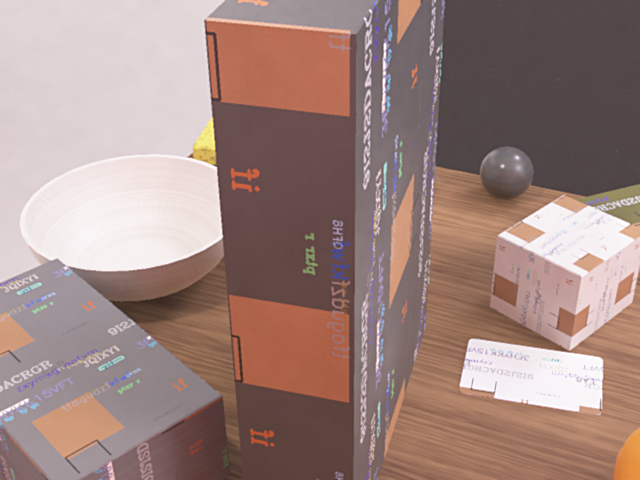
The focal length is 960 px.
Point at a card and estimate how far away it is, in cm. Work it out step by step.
Position in the image: (533, 376)
Endpoints: (464, 365), (601, 386)
Apparent size = sqrt((601 - 464)**2 + (386 - 365)**2) = 139 px
Actual size ~ 8.6 cm
Distance = focal length * actual size / apparent size = 960 * 8.6 / 139 = 59.4 cm
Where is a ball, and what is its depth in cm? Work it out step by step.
Position in the image: (506, 173)
Endpoints: (480, 173), (532, 173)
Apparent size = 532 - 480 = 52 px
Actual size ~ 4.1 cm
Distance = focal length * actual size / apparent size = 960 * 4.1 / 52 = 75.7 cm
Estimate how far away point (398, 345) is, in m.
0.543
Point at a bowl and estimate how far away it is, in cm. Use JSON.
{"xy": [130, 224], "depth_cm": 74.9}
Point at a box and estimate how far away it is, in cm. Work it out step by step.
Position in the image: (565, 270)
Endpoints: (536, 332), (591, 207)
Apparent size = sqrt((591 - 536)**2 + (332 - 207)**2) = 137 px
Actual size ~ 9.5 cm
Distance = focal length * actual size / apparent size = 960 * 9.5 / 137 = 66.6 cm
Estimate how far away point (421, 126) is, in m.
0.511
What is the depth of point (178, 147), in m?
2.697
